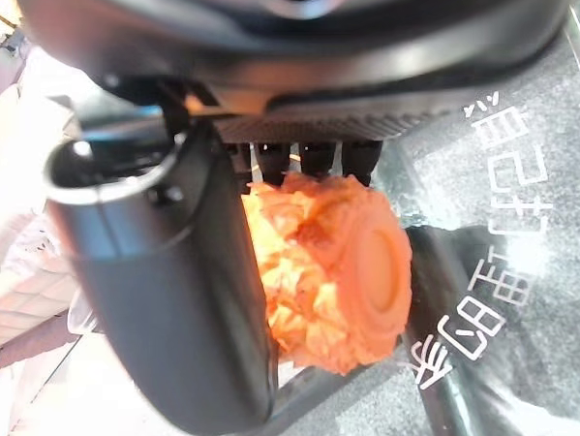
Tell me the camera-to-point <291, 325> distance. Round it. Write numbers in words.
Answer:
Nine centimetres
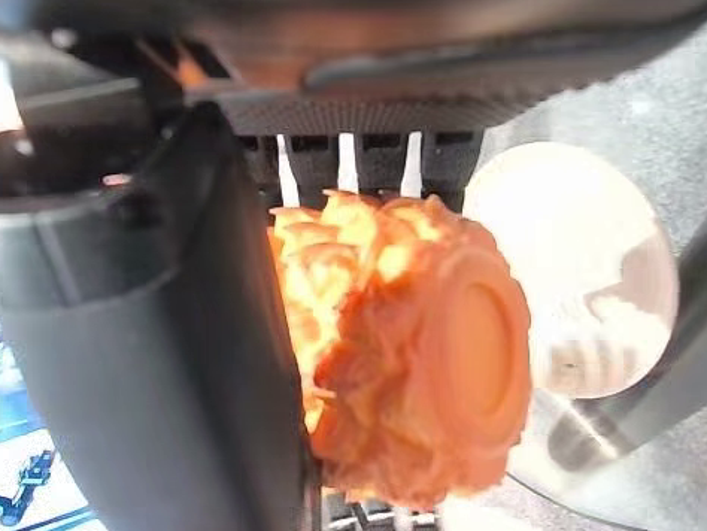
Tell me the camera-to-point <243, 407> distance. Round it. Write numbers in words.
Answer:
Six centimetres
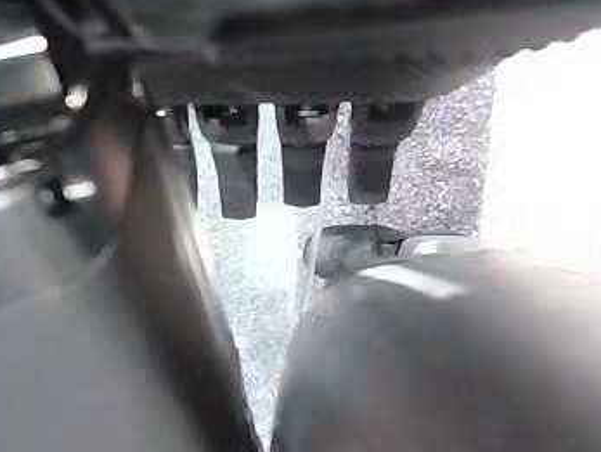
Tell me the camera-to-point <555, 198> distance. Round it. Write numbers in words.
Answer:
Sixty-two centimetres
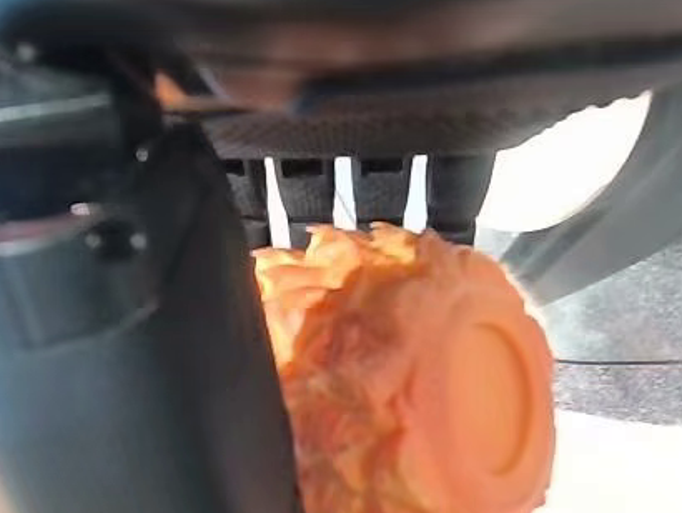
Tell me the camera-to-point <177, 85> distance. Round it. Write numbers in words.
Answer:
Five centimetres
